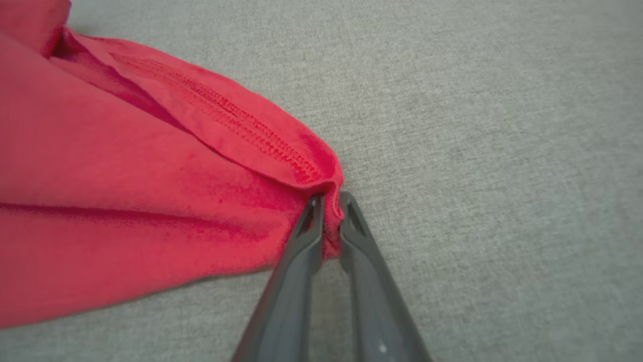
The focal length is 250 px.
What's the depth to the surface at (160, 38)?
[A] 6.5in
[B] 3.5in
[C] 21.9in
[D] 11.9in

A

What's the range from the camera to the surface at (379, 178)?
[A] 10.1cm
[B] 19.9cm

A

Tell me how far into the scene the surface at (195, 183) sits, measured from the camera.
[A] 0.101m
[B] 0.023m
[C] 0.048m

A

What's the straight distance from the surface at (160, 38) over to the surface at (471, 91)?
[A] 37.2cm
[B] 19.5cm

B

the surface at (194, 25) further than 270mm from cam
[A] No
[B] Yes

A

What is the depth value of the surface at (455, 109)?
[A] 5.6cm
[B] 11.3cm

B

